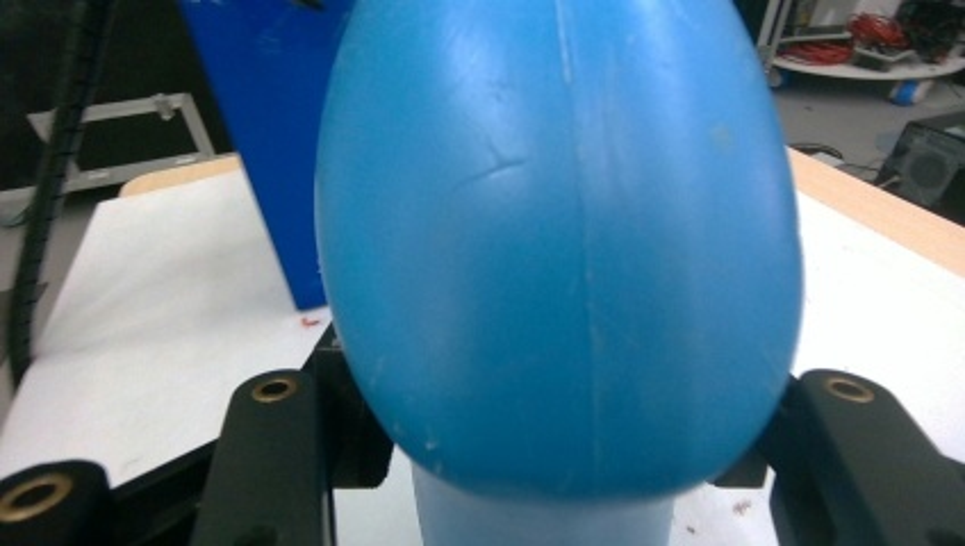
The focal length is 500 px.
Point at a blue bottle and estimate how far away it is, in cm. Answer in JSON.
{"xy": [558, 217], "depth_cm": 4.9}
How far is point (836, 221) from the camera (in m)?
0.332
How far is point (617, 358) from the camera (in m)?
0.052
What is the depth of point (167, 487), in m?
0.065
